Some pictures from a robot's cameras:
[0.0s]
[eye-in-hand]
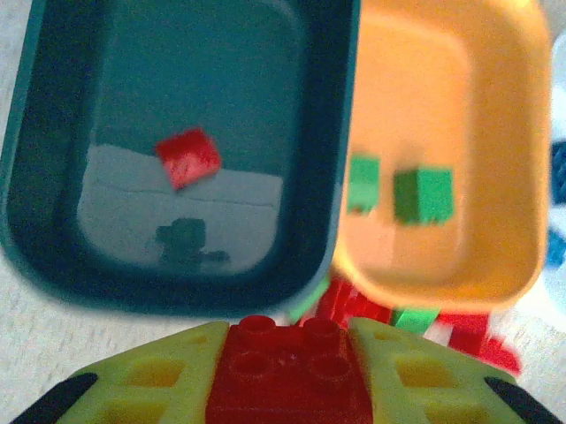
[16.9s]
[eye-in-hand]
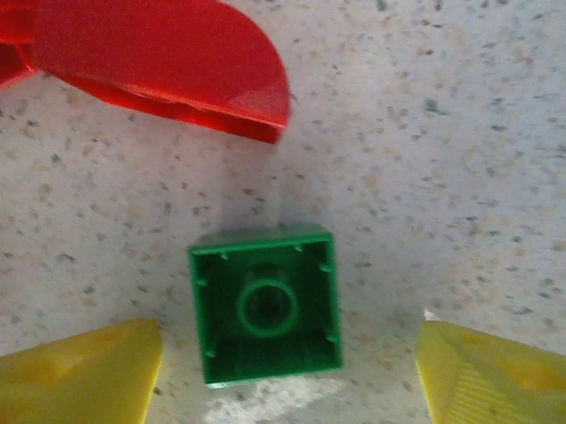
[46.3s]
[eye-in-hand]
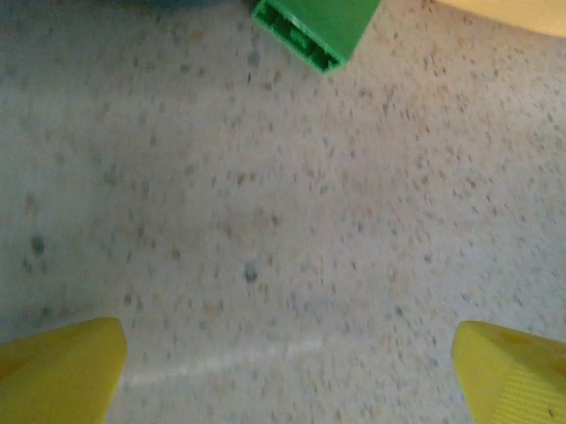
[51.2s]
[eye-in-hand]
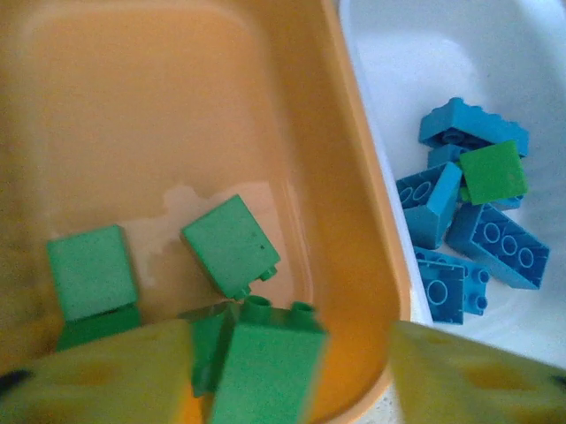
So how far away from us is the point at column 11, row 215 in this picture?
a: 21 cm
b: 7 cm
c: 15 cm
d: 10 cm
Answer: c
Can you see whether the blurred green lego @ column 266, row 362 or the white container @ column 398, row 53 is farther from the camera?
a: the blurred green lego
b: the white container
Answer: b
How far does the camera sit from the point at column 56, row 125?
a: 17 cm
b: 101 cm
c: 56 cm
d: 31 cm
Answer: a
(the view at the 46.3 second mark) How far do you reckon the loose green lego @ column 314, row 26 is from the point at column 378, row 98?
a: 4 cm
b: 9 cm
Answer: a
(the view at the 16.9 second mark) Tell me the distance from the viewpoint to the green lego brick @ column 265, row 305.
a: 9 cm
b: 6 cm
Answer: a
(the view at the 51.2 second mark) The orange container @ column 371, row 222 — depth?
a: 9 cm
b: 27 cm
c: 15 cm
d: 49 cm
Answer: c
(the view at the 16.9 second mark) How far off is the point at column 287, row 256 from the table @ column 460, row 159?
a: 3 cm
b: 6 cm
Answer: b
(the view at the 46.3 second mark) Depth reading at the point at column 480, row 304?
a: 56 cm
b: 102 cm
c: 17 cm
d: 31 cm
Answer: c
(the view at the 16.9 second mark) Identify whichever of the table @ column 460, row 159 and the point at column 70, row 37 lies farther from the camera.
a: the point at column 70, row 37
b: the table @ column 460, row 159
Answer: b
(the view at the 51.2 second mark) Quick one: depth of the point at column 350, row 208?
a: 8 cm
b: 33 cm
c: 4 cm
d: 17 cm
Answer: d
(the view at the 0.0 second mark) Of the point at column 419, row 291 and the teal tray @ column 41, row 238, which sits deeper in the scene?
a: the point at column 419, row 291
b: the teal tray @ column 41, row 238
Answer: a
